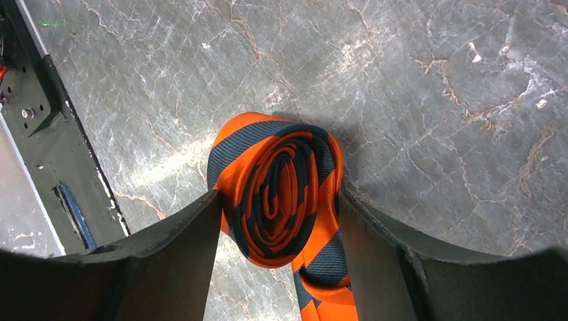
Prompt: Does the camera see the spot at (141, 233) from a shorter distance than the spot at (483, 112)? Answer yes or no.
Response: Yes

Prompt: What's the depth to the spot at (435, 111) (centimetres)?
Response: Approx. 13.7 centimeters

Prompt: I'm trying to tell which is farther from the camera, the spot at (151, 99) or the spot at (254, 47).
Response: The spot at (151, 99)

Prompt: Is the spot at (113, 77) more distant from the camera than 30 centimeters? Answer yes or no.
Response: No

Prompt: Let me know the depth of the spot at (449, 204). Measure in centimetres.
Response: Approx. 14.2 centimeters

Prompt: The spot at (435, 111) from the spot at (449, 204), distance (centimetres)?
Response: Approx. 4.7 centimeters

